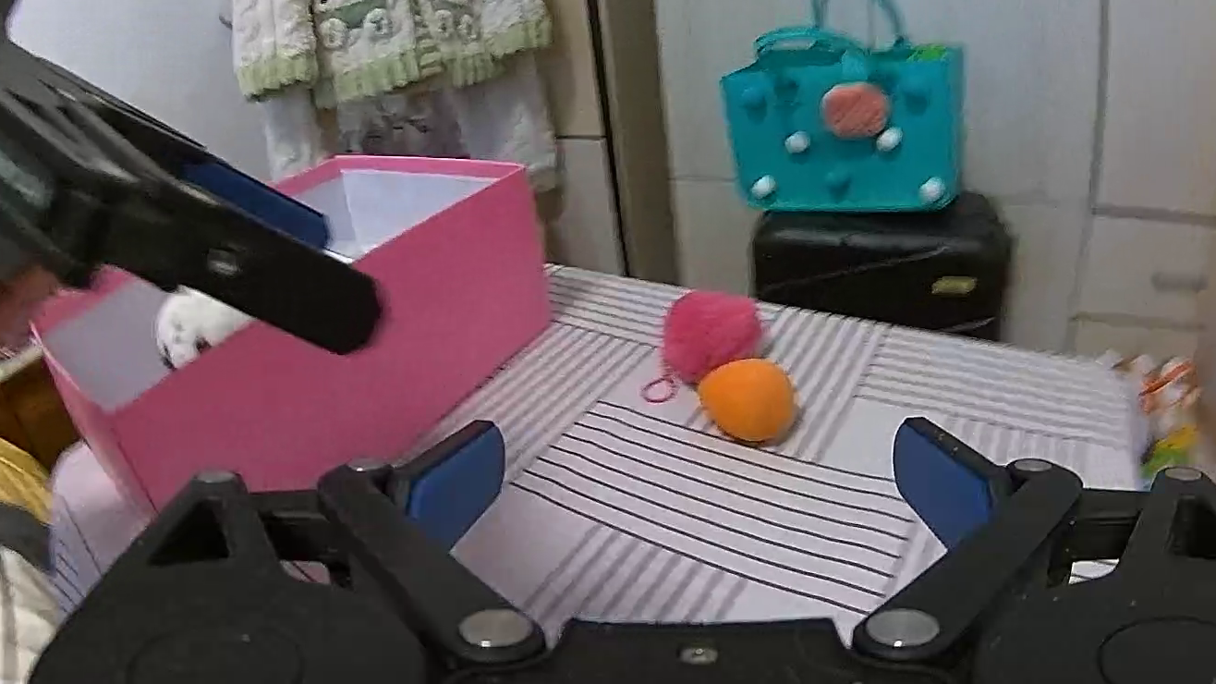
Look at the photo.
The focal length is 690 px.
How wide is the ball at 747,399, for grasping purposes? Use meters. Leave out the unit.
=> 0.045
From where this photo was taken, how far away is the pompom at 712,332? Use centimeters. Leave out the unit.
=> 37.4
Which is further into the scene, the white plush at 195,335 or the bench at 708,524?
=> white plush
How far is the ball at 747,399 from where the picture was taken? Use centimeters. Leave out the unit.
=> 32.7
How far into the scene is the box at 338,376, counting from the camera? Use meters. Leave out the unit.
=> 0.298
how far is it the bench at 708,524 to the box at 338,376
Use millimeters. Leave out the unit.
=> 187
